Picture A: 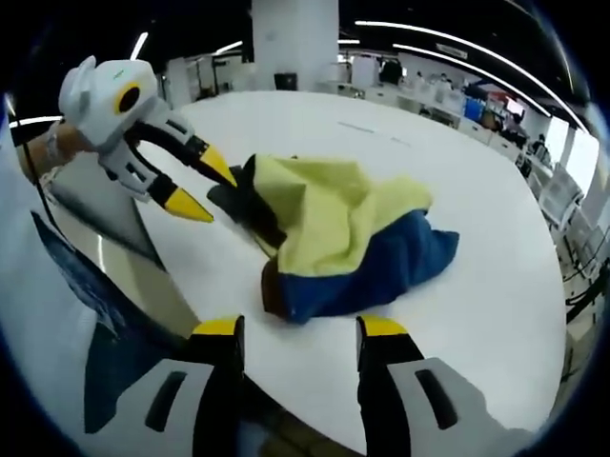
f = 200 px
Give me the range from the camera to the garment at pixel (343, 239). 6.6 in
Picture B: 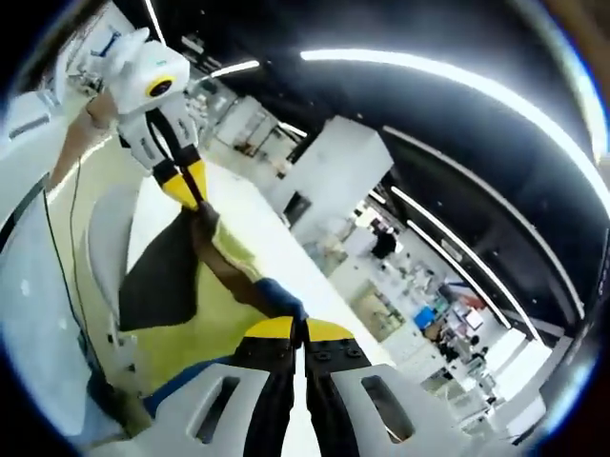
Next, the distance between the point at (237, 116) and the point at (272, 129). 54.9 in
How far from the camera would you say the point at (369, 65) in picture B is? 70.0 in
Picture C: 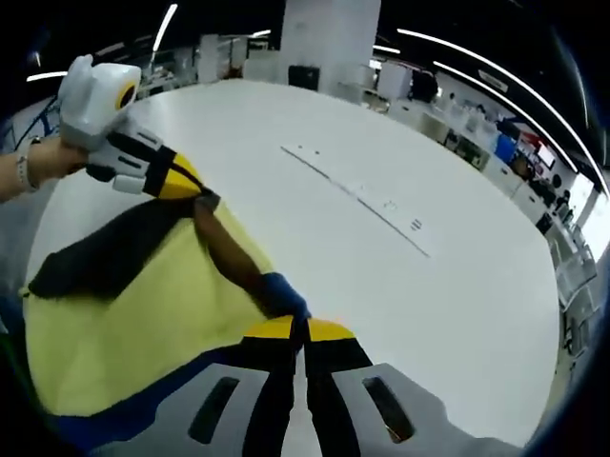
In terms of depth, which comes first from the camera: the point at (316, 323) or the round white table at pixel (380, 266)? the point at (316, 323)
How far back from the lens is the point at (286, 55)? 87.3 in
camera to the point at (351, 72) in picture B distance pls 84.5 in
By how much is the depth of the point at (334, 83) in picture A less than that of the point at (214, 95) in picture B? 136.2 in
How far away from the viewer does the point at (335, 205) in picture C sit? 9.5 in
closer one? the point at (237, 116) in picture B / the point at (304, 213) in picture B the point at (304, 213) in picture B
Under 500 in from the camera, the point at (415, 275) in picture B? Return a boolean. true
